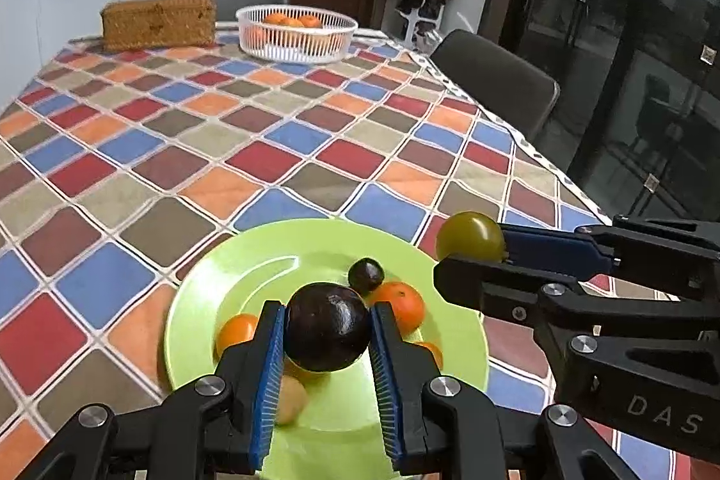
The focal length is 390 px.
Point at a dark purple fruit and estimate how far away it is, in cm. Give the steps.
Location: (329, 325)
Opposite edges: (328, 283), (328, 371)
Span in the image = 371 - 283 = 88 px
True span: about 2.7 cm
Distance = focal length * true span / span in the image = 390 * 2.7 / 88 = 12.0 cm
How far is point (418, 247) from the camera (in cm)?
35.8
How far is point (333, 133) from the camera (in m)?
0.51
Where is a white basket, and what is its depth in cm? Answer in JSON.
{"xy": [272, 42], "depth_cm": 71.7}
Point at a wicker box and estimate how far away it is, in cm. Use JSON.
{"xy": [162, 22], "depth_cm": 70.8}
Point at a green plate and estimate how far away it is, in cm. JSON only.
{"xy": [332, 449], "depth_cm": 19.3}
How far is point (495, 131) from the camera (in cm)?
61.1
